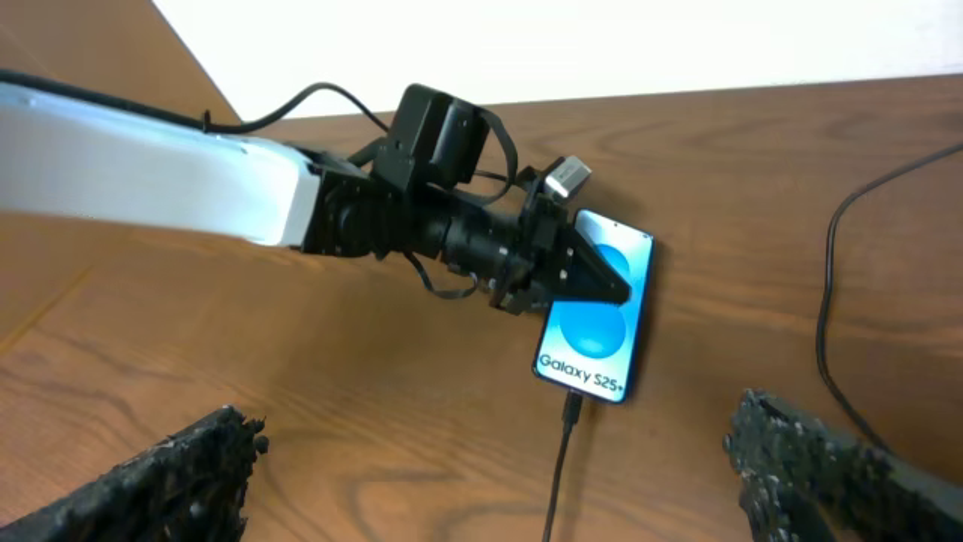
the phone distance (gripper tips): 295 mm
